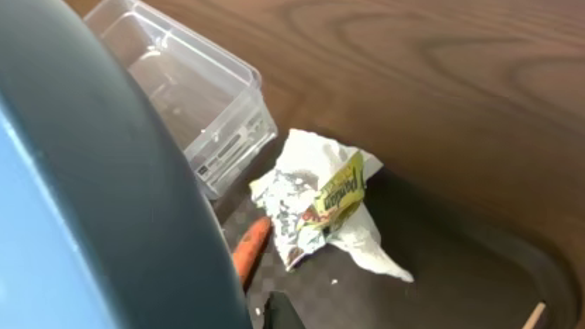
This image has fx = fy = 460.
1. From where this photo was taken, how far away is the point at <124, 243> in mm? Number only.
59
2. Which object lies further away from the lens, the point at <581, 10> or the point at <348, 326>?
point at <581, 10>
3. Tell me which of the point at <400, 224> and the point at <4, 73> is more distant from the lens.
point at <400, 224>
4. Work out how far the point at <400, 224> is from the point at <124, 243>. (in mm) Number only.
379
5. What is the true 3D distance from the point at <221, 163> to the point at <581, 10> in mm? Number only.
378
